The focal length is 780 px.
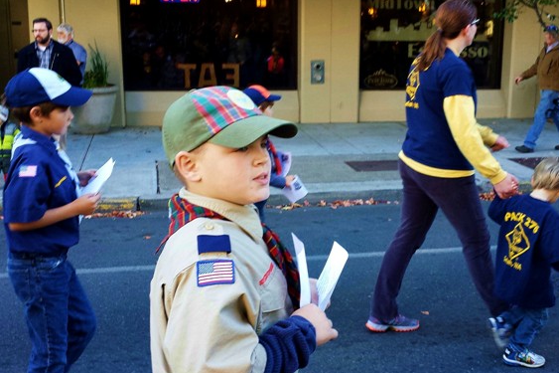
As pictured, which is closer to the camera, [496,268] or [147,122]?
[496,268]

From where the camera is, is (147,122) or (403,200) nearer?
(403,200)

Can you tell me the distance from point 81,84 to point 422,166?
8.89 metres

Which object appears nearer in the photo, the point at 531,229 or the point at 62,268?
the point at 62,268

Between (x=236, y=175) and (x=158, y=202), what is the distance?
285 inches

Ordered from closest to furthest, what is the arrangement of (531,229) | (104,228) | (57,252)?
(57,252)
(531,229)
(104,228)

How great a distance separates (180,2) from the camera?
14.3 metres

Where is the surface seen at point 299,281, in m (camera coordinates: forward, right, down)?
(2.04, 0.05, 0.25)

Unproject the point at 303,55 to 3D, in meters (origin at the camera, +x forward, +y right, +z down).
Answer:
(14.79, 0.45, -2.46)

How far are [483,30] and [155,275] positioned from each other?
1481cm

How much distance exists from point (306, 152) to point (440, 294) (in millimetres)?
6335

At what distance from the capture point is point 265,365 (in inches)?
70.3

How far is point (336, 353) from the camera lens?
480cm

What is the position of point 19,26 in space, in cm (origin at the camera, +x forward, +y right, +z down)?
(1764, -577, -354)

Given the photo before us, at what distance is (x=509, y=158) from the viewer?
11448 mm

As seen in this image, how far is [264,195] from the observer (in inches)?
77.9

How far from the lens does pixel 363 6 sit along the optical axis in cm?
1507

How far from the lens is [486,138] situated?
4.71 m

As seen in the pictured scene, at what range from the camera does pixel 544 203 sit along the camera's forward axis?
4349 mm

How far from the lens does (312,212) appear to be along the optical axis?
29.1 ft

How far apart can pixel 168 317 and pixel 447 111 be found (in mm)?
2897

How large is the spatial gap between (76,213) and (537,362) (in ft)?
9.16

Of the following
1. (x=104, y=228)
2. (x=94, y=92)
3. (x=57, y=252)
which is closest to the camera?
(x=57, y=252)
